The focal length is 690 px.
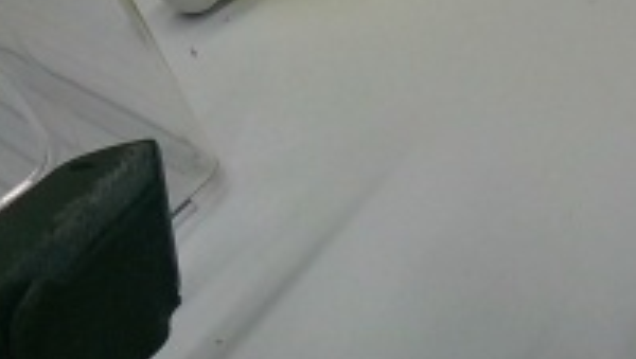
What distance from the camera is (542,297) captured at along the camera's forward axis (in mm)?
143

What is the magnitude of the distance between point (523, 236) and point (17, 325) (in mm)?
116

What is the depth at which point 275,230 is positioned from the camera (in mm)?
180

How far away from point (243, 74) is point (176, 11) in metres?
0.058

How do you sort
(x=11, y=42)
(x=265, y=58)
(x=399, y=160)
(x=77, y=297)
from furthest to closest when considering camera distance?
(x=265, y=58)
(x=399, y=160)
(x=11, y=42)
(x=77, y=297)

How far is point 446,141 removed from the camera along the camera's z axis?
0.185 m

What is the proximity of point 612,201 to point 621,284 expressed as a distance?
2.4 cm

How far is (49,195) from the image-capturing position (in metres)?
0.085

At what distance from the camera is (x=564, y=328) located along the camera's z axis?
0.449ft

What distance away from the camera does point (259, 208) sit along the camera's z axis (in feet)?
0.615

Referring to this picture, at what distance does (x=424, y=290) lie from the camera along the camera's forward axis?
0.154m

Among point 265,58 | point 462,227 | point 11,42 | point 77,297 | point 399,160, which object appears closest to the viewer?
point 77,297

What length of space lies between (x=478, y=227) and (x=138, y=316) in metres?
0.095

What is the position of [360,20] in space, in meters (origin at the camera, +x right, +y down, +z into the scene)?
(0.015, -0.054, 0.237)

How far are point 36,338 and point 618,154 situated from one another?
0.464 ft

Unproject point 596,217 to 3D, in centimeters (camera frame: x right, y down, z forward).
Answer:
(6.5, 0.9, 15.4)

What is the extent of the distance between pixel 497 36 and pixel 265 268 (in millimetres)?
103

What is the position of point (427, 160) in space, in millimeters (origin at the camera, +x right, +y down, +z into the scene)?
(29, -5, 182)

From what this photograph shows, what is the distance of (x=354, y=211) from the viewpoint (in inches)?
6.95

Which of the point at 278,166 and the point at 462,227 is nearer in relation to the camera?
the point at 462,227

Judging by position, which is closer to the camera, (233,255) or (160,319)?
(160,319)

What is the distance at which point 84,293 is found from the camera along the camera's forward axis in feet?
0.253

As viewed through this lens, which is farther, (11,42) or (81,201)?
(11,42)
